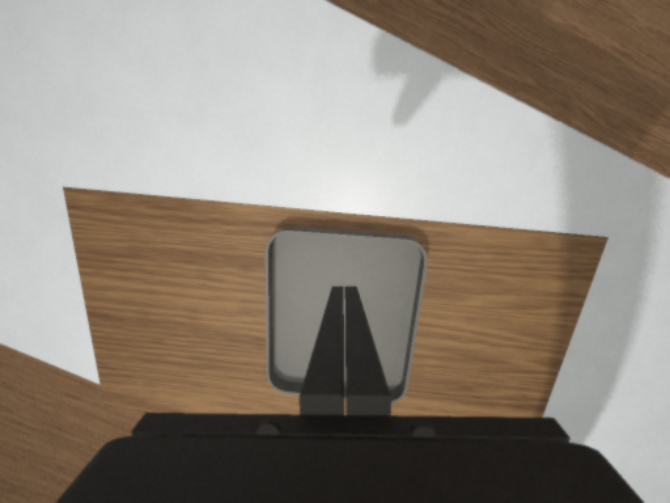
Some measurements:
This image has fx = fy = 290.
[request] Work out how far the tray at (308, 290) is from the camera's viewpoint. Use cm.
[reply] 36.0 centimetres
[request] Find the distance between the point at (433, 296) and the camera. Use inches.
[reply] 13.9 inches
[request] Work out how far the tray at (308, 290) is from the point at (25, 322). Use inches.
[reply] 16.4 inches
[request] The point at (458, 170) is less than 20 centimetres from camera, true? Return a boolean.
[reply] false
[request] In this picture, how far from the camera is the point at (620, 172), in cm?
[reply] 30.1 centimetres
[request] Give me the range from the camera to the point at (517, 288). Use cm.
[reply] 34.3 centimetres
